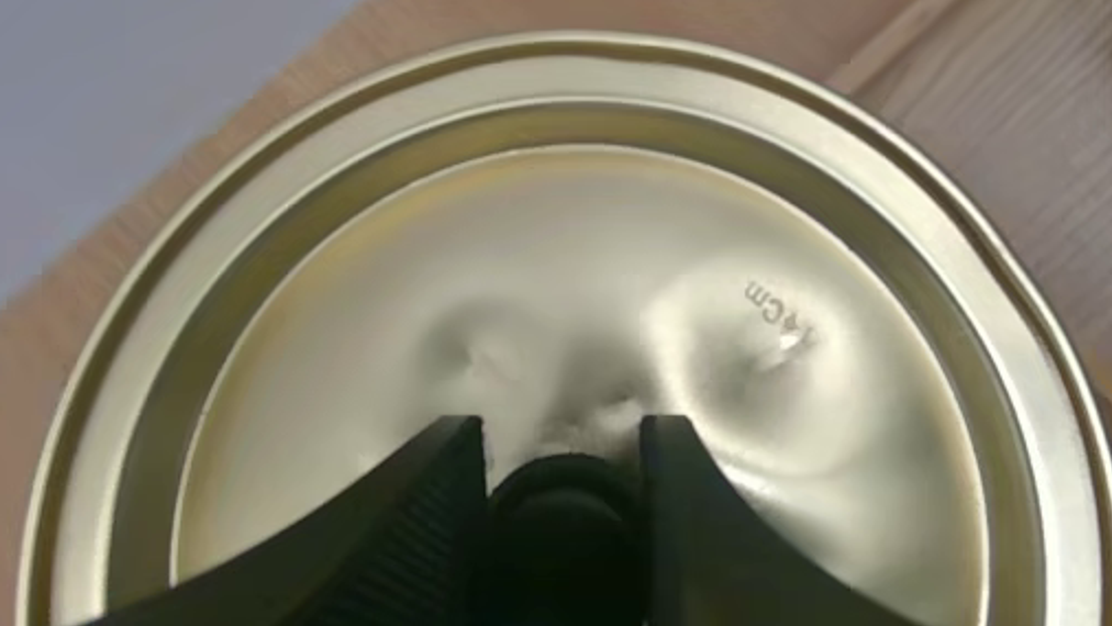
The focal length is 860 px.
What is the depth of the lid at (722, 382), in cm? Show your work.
Real size ~ 16.1 cm
Opposite edges: (108, 309), (1099, 427)
Apparent size = sqrt((1099 - 108)**2 + (427 - 309)**2) = 998 px
Depth = focal length * real size / apparent size = 860 * 16.1 / 998 = 13.9 cm
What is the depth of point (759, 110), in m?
0.141
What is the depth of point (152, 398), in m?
0.140
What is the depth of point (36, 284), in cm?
29.7
